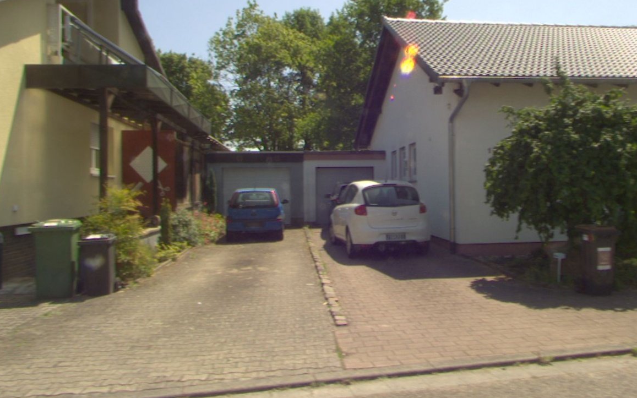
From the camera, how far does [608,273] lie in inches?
276

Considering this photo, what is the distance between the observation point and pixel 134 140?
14902 millimetres

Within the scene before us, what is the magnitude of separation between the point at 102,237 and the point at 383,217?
17.0 feet

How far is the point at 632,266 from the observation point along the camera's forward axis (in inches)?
319

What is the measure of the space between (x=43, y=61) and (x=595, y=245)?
969 centimetres

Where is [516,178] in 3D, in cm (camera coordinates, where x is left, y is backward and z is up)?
(-317, -842, 31)

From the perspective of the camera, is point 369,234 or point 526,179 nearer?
point 526,179

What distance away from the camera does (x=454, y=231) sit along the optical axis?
11411 mm

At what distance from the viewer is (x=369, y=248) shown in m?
10.9

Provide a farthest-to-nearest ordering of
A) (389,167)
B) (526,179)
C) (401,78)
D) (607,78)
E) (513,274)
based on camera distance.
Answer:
(389,167) → (401,78) → (607,78) → (513,274) → (526,179)

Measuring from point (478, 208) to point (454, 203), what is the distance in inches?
20.2

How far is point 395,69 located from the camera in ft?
59.4

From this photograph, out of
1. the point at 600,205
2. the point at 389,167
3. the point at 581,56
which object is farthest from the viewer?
the point at 389,167

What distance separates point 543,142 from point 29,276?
8.49 metres

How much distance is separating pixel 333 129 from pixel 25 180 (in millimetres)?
26357

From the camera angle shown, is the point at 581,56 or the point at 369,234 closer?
the point at 369,234

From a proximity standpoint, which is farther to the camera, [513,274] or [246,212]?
[246,212]

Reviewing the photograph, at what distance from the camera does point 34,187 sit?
9.83 m

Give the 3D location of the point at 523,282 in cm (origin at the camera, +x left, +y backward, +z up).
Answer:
(-318, -816, -124)

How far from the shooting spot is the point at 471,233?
11275 millimetres

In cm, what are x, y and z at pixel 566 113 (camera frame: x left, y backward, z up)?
(-376, -785, 125)

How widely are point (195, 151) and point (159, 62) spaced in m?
2.93

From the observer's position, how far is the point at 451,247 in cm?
1198
